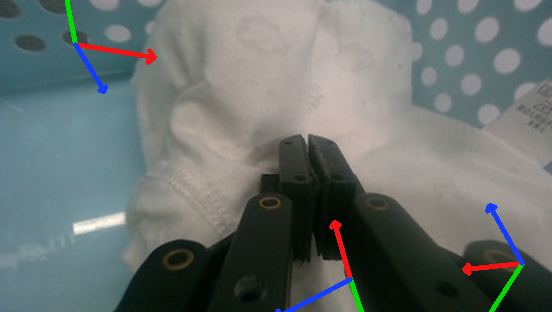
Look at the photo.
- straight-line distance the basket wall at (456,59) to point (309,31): 7.5 centimeters.
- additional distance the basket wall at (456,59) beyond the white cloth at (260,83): 4.1 centimeters.
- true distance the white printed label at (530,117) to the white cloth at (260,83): 10.0 centimeters.
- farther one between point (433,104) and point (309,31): Point (433,104).
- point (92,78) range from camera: 12.4 centimeters.
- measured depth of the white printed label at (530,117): 10.3 centimeters.
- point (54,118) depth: 11.7 centimeters.
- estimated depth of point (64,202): 10.9 centimeters.
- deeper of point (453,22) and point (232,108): Point (453,22).
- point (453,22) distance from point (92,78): 16.0 centimeters.
